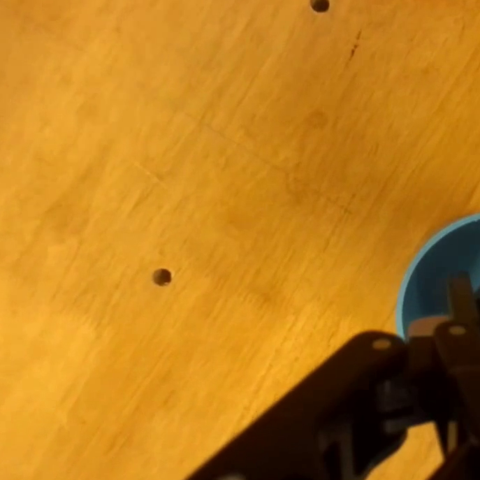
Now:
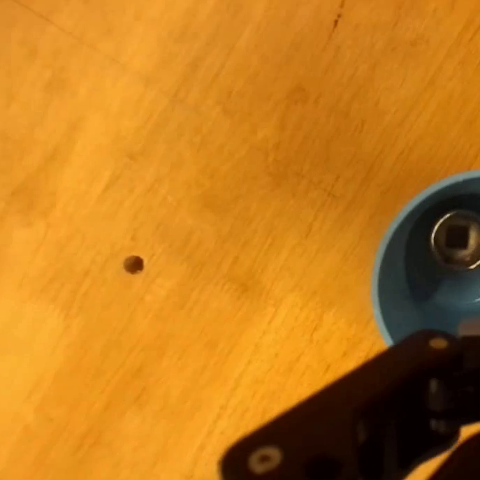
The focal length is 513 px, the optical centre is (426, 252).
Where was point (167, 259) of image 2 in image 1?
[193, 272]
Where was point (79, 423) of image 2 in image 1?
[110, 424]
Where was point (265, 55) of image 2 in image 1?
[285, 82]
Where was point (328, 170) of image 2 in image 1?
[344, 188]
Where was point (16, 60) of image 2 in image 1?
[50, 86]
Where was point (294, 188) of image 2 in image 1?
[313, 206]
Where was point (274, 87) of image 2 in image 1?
[294, 112]
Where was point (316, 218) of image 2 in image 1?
[333, 233]
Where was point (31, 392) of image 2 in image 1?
[65, 396]
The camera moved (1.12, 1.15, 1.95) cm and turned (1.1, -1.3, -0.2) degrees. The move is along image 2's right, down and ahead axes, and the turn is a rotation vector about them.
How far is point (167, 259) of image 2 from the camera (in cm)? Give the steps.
In image 1: (193, 272)
Lens distortion: small
Without the rotation = (193, 272) rotated by (-1.1, 1.3, 0.2) degrees = (207, 281)
Parallax in x = 207 - 167 = 40 px
Pixels from centre = 207 - 426 = -219 px
Depth = (focal length * move right - pixels from centre * move ahead) / parallax = (513 * 1.12 - (-219) * 1.95) / 40 = (574.56 - (-427.05)) / 40 = 1001.61 / 40 = 25.0 cm
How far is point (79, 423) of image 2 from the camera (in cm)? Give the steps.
In image 1: (110, 424)
Lens distortion: small
Without the rotation = (110, 424) rotated by (-1.1, 1.3, 0.2) degrees = (123, 432)
Parallax in x = 123 - 79 = 44 px
Pixels from centre = 123 - 426 = -303 px
Depth = (focal length * move right - pixels from centre * move ahead) / parallax = (513 * 1.12 - (-303) * 1.95) / 44 = (574.56 - (-590.85)) / 44 = 1165.41 / 44 = 26.5 cm
